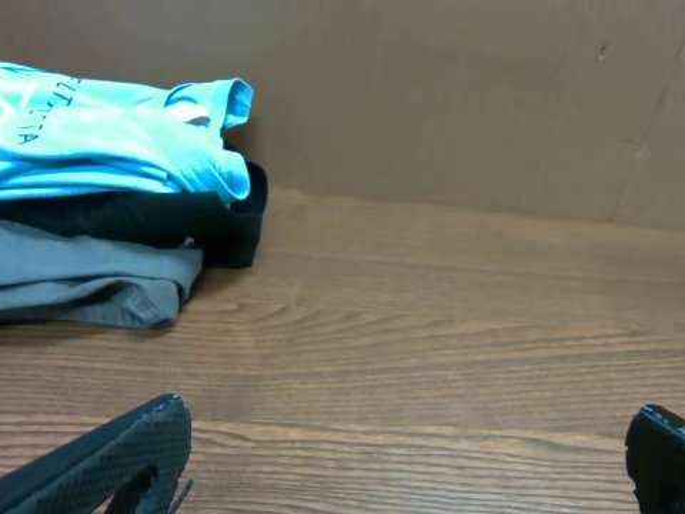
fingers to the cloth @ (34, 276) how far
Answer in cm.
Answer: 33.1
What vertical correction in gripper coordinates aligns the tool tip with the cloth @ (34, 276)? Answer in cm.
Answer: 7.4 down
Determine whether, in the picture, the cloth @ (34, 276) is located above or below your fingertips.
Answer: above
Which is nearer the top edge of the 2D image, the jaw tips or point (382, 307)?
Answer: point (382, 307)
